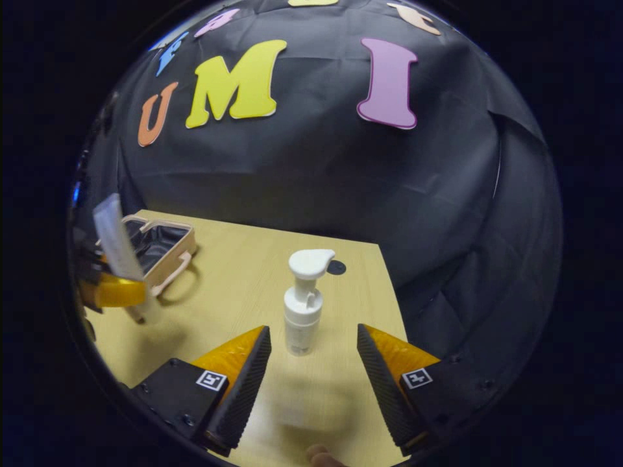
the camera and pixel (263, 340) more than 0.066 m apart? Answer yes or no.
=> Yes
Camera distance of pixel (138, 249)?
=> Approximately 0.460 m
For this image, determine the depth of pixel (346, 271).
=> Approximately 0.524 m
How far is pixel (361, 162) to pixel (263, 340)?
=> Approximately 0.585 m
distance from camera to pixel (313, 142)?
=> Approximately 0.553 m
